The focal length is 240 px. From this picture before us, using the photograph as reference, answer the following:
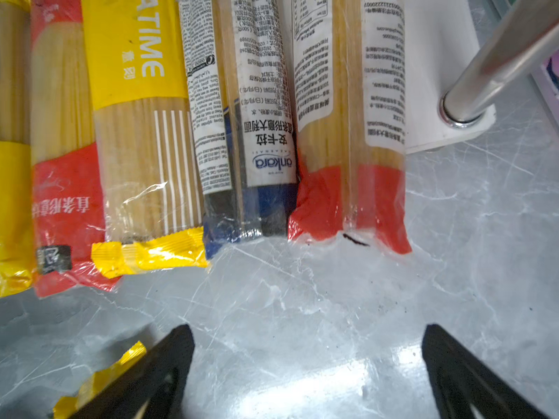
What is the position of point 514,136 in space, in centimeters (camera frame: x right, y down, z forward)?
(22.0, -6.4, 19.9)

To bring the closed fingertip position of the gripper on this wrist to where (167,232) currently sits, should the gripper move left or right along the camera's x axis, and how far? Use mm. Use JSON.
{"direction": "left", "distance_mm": 89}

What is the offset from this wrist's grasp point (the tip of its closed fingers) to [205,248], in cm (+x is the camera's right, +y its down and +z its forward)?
(-6.2, -2.3, 8.0)

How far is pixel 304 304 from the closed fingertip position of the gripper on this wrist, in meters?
0.158

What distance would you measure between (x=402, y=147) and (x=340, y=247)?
0.128 metres

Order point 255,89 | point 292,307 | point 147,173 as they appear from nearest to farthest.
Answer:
point 255,89 → point 147,173 → point 292,307

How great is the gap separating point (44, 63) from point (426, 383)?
0.436m

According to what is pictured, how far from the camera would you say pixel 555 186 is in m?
0.188

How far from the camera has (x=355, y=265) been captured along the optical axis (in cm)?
23.4

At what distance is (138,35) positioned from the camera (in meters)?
0.192

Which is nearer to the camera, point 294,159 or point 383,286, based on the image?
point 294,159

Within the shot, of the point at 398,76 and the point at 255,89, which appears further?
the point at 255,89

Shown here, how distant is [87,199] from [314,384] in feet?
0.852

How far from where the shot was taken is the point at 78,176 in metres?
0.204

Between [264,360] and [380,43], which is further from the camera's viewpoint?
[264,360]

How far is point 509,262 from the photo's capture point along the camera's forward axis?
19.6cm

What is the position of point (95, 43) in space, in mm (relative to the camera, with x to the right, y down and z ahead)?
(-147, -125, 200)

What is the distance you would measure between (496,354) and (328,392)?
0.157 metres

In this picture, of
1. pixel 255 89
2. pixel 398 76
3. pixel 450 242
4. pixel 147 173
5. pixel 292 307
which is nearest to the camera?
pixel 398 76

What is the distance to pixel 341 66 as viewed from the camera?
13.9 centimetres

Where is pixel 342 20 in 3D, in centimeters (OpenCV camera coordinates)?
(4.0, -11.2, 14.3)

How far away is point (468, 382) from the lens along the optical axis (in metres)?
0.065

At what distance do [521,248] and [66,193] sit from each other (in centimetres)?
39.2

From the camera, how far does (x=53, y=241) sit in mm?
203

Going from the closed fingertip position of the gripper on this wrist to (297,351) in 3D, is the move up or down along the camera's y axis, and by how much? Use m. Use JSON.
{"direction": "down", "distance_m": 0.089}

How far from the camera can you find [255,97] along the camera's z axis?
0.526ft

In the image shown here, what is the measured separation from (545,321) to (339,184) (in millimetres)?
230
